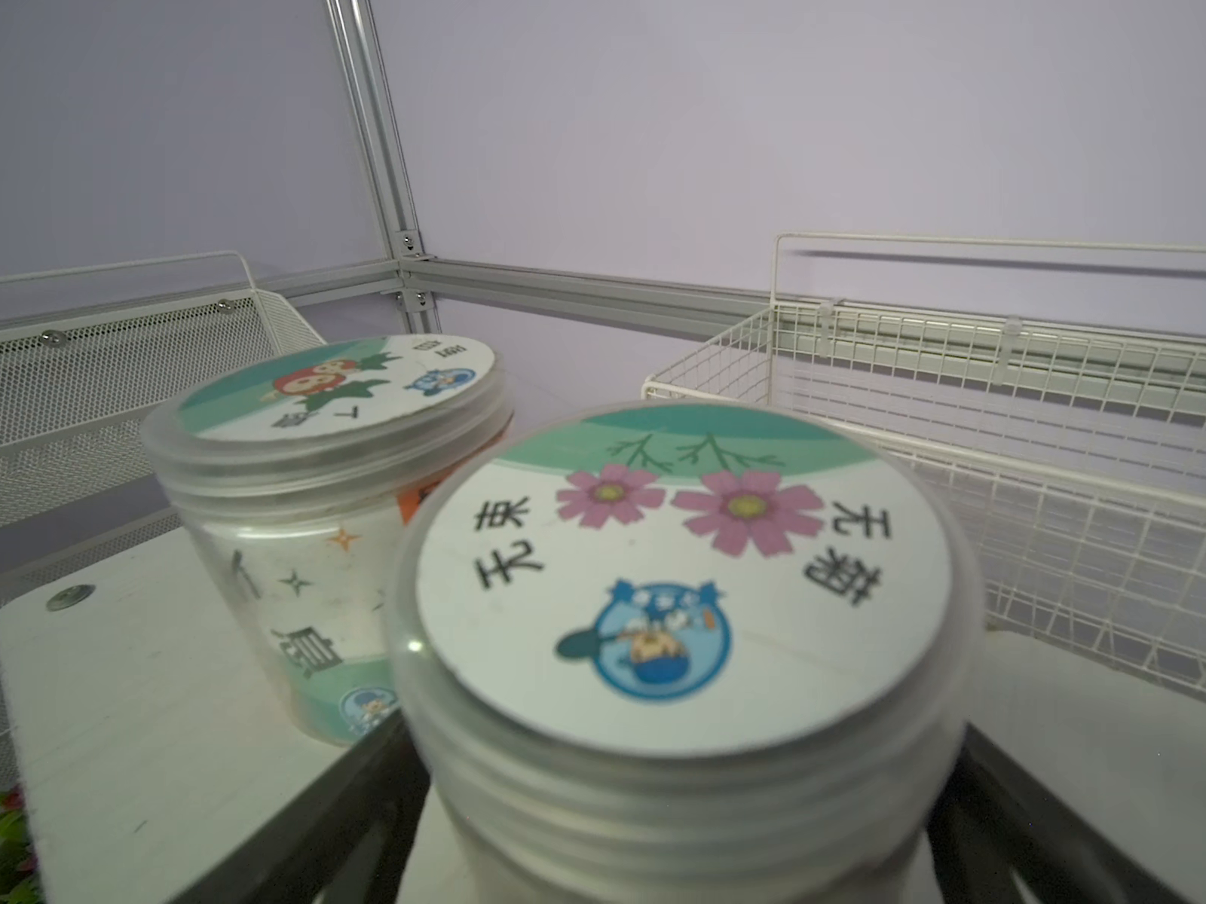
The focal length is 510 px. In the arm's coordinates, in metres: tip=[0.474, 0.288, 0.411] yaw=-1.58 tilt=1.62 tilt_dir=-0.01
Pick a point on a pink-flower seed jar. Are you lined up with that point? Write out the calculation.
Pink-flower seed jar: at (684, 563)
Going straight down, the gripper lands at: (666, 730)
Offset right in the image ≈ 0.004 m
Offset up in the image ≈ -0.014 m (as if seen from straight overhead; perspective puts the point's pixel above the landing spot)
Image right, in the arm's axes = (cos(yaw), sin(yaw)) = (cos(-1.58), sin(-1.58)) = (-0.009, -1.000)
Image up, in the arm's axes = (-sin(yaw), cos(yaw)) = (1.000, -0.009)
Move = offset right * image right + offset up * image up = 0.004 * (-0.009, -1.000) + (-0.014) * (1.000, -0.009) = (-0.014, -0.004) m
Goal = tip + move = (0.474, 0.288) + (-0.014, -0.004) = (0.460, 0.284) m
Length of the move = sqrt((-0.014)^2 + (-0.004)^2) = 0.015 m
Lined up (within 0.02 m)? 0.015 < 0.02, so yes
